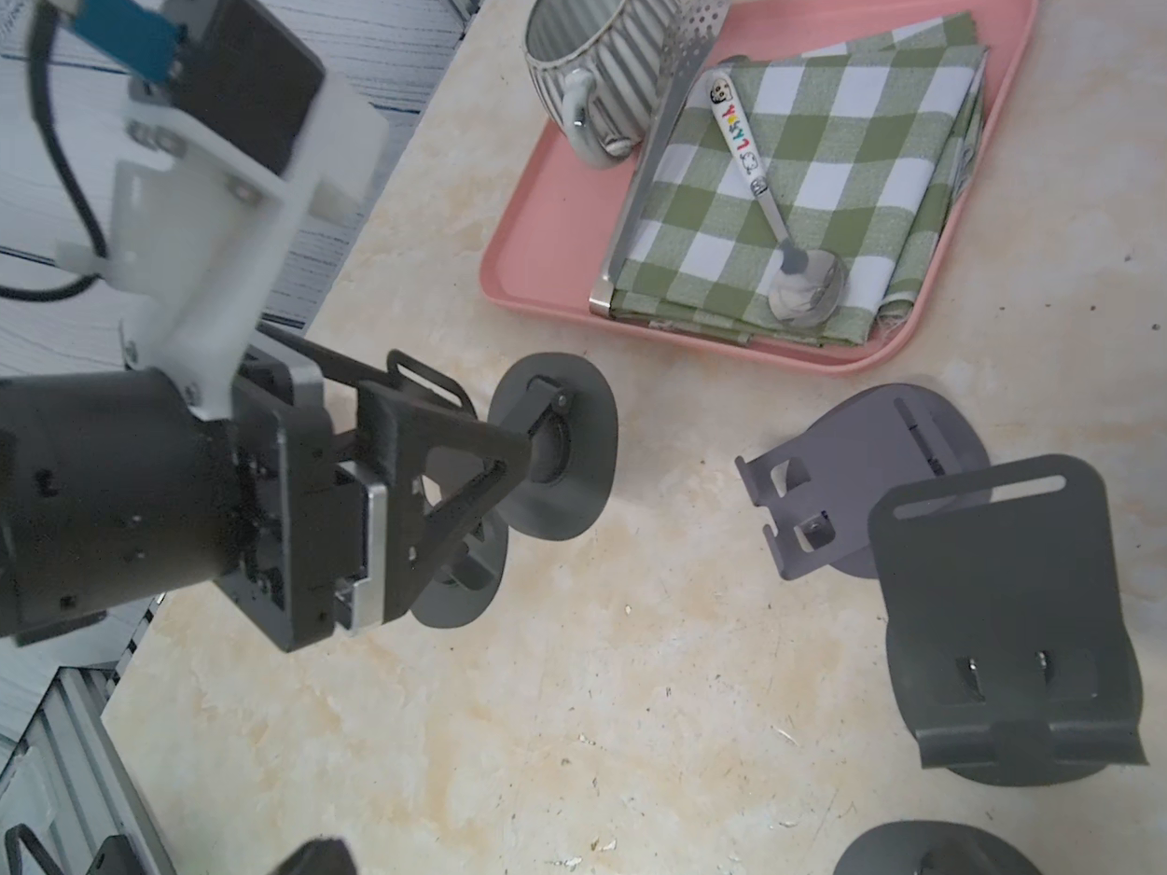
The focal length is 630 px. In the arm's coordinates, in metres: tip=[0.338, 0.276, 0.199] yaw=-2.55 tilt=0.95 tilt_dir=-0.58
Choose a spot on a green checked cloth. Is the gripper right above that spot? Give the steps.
Green checked cloth: at (866, 112)
Where the gripper would land: (872, 803)
Gap right in the image ≈ 0.037 m
Gap up in the image ≈ 0.309 m
Image right, in the arm's axes = (cos(yaw), sin(yaw)) = (cos(-2.55), sin(-2.55)) = (-0.830, -0.558)
Image up, in the arm's axes = (-sin(yaw), cos(yaw)) = (0.558, -0.830)
Move = gap right * image right + gap up * image up = 0.037 * (-0.830, -0.558) + 0.309 * (0.558, -0.830) = (0.142, -0.277) m
New position = tip + move = (0.338, 0.276) + (0.142, -0.277) = (0.480, -0.001) m
Length of the move = sqrt(0.142^2 + (-0.277)^2) = 0.311 m
Lined up (within 0.02 m)? 0.311 >= 0.02, so no
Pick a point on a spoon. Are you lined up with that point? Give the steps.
Spoon: at (810, 286)
Where the gripper would land: (872, 803)
Gap right in the image ≈ 0.000 m
Gap up in the image ≈ 0.217 m
Image right, in the arm's axes = (cos(yaw), sin(yaw)) = (cos(-2.55), sin(-2.55)) = (-0.830, -0.558)
Image up, in the arm's axes = (-sin(yaw), cos(yaw)) = (0.558, -0.830)
Move = gap right * image right + gap up * image up = 0.000 * (-0.830, -0.558) + 0.217 * (0.558, -0.830) = (0.121, -0.180) m
New position = tip + move = (0.338, 0.276) + (0.121, -0.180) = (0.459, 0.096) m
Length of the move = sqrt(0.121^2 + (-0.180)^2) = 0.217 m
Lined up (within 0.02 m)? 0.217 >= 0.02, so no
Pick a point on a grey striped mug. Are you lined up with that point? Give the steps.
Grey striped mug: at (617, 46)
Where the gripper would land: (872, 803)
Gap right in the image ≈ -0.081 m
Gap up in the image ≈ 0.360 m
Image right, in the arm's axes = (cos(yaw), sin(yaw)) = (cos(-2.55), sin(-2.55)) = (-0.830, -0.558)
Image up, in the arm's axes = (-sin(yaw), cos(yaw)) = (0.558, -0.830)
Move = gap right * image right + gap up * image up = -0.081 * (-0.830, -0.558) + 0.360 * (0.558, -0.830) = (0.268, -0.254) m
New position = tip + move = (0.338, 0.276) + (0.268, -0.254) = (0.606, 0.022) m
Length of the move = sqrt(0.268^2 + (-0.254)^2) = 0.369 m
Lined up (within 0.02 m)? 0.369 >= 0.02, so no
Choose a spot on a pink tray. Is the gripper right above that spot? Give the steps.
Pink tray: at (548, 247)
Where the gripper would land: (872, 803)
Gap right in the image ≈ -0.177 m
Gap up in the image ≈ 0.324 m
Image right, in the arm's axes = (cos(yaw), sin(yaw)) = (cos(-2.55), sin(-2.55)) = (-0.830, -0.558)
Image up, in the arm's axes = (-sin(yaw), cos(yaw)) = (0.558, -0.830)
Move = gap right * image right + gap up * image up = -0.177 * (-0.830, -0.558) + 0.324 * (0.558, -0.830) = (0.328, -0.170) m
New position = tip + move = (0.338, 0.276) + (0.328, -0.170) = (0.666, 0.106) m
Length of the move = sqrt(0.328^2 + (-0.170)^2) = 0.369 m
Lined up (within 0.02 m)? 0.369 >= 0.02, so no
